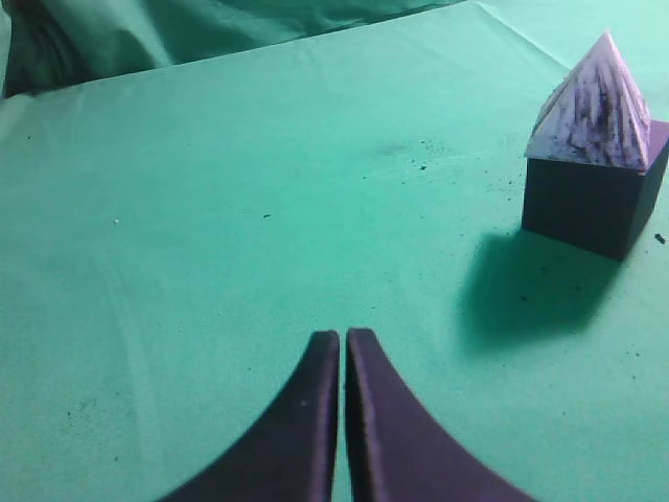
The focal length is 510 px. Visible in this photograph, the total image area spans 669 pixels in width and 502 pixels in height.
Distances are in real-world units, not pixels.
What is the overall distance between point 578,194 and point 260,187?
24.3 centimetres

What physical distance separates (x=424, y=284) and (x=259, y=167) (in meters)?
0.205

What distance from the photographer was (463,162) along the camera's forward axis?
1.348 feet

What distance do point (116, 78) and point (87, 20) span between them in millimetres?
74

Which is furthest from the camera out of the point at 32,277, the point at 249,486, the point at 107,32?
the point at 107,32

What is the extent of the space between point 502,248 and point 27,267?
1.145ft

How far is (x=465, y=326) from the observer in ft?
0.942

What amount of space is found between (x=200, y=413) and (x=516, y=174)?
0.903ft

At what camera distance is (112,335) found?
12.99 inches

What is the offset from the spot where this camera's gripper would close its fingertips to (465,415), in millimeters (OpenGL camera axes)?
(60, -55, -127)

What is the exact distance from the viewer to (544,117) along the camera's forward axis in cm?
29.9

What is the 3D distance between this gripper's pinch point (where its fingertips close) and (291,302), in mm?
206

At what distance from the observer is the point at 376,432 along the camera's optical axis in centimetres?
7.6

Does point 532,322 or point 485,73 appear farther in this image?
point 485,73

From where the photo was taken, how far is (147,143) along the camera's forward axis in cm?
52.3

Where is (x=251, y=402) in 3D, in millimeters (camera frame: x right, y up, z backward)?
(-44, -90, -275)

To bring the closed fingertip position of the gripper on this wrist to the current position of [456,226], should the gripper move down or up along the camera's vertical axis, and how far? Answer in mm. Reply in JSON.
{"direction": "up", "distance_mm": 37}

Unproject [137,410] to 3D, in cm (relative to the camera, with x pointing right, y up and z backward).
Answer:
(-10.8, -9.6, -28.3)

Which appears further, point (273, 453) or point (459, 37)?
point (459, 37)

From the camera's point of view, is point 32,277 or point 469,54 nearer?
point 32,277

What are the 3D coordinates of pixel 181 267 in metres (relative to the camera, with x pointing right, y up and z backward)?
(-0.110, -0.024, -0.369)

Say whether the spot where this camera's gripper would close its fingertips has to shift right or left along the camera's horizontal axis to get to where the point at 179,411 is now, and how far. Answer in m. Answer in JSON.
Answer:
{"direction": "left", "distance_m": 0.086}

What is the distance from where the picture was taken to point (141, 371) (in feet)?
0.996

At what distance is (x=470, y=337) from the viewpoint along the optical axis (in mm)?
281

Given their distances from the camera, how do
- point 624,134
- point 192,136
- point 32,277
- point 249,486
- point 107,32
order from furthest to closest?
point 107,32 > point 192,136 > point 32,277 > point 624,134 > point 249,486

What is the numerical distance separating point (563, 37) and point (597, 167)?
0.338m

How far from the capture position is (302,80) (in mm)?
583
